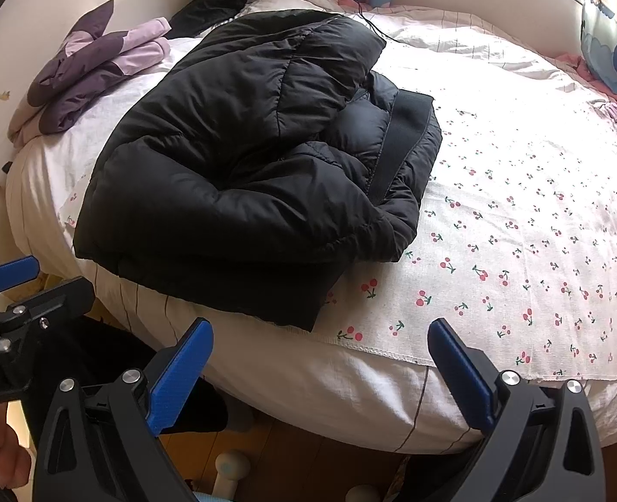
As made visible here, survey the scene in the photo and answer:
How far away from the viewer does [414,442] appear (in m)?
0.211

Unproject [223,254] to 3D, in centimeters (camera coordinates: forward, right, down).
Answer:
(18.6, -6.2, 0.3)

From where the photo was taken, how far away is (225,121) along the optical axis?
0.611 feet

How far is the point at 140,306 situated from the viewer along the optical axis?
30.1cm

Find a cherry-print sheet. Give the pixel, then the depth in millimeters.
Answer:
[514, 233], 265 millimeters

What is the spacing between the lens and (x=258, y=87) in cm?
18.8

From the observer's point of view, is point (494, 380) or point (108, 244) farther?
point (108, 244)

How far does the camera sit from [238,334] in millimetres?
256

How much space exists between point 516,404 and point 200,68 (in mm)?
310

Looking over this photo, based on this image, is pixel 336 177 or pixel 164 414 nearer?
pixel 164 414

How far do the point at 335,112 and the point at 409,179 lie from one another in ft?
0.351

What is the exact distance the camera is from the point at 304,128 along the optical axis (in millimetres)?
200

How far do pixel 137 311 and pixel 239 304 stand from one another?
0.645ft

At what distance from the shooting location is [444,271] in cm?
26.0

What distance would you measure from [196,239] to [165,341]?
20.5 cm

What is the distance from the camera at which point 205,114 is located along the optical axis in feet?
0.606

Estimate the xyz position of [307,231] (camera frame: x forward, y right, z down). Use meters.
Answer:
(0.177, 0.000, -0.013)

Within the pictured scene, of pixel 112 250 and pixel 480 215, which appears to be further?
pixel 480 215
